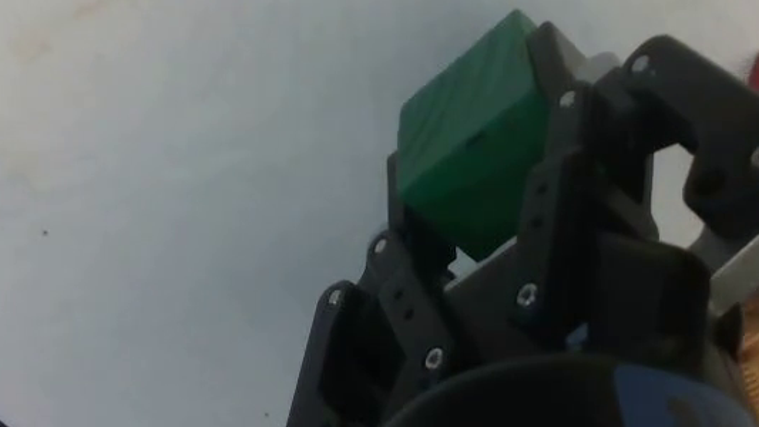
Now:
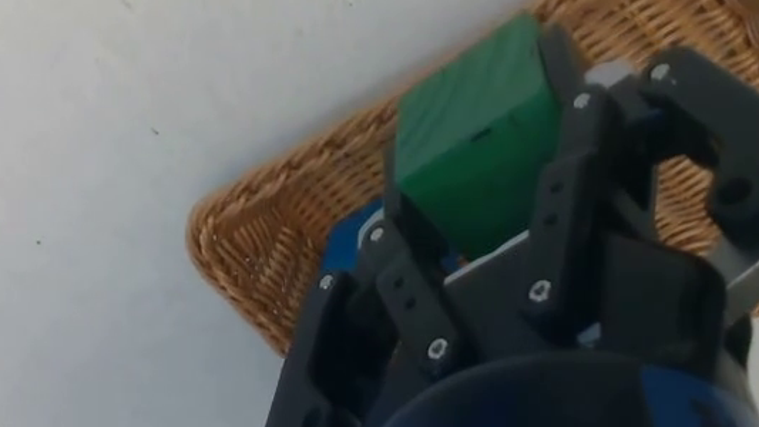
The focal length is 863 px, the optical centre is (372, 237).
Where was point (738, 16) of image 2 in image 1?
out of view
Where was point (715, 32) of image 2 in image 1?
out of view
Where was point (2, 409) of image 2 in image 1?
out of view
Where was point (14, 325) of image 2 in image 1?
out of view
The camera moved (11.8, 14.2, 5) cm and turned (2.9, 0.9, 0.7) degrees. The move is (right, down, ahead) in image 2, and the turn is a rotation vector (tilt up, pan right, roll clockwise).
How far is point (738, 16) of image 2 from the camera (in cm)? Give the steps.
Match in image 1: out of view, so can't triangulate
Depth by eye: about 37.4 cm
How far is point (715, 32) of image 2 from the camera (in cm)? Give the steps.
Match in image 1: out of view, so can't triangulate
Depth by eye: about 37.9 cm
